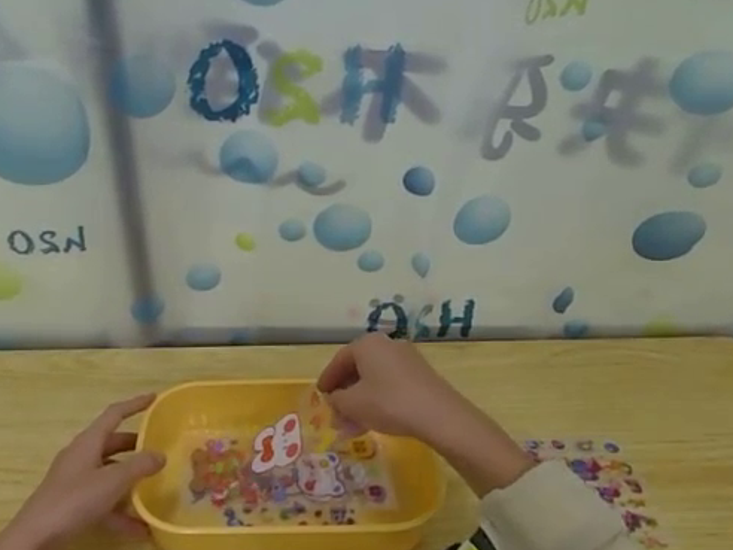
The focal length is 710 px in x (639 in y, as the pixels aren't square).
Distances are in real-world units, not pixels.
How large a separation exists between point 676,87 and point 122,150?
1.665ft

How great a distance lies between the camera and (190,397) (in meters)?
0.63

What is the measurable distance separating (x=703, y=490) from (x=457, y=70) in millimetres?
449

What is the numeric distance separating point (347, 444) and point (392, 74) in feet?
1.23

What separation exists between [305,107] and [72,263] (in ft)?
0.97

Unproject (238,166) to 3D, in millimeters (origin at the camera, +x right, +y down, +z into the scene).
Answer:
(-124, -118, 677)

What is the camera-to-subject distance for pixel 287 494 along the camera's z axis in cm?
62.0

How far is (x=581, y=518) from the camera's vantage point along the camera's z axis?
42.8 cm

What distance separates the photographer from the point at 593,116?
69.6 centimetres

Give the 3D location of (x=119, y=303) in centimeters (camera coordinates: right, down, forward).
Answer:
(-26.1, 3.5, 72.7)

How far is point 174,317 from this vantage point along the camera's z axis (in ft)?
2.49

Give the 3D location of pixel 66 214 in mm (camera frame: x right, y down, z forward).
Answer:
(-291, -63, 653)

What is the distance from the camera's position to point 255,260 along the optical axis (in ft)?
2.44

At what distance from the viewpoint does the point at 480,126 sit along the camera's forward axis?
68.1 cm

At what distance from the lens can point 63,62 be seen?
55.1 centimetres

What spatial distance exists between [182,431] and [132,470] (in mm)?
106

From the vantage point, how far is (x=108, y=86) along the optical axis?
581 mm
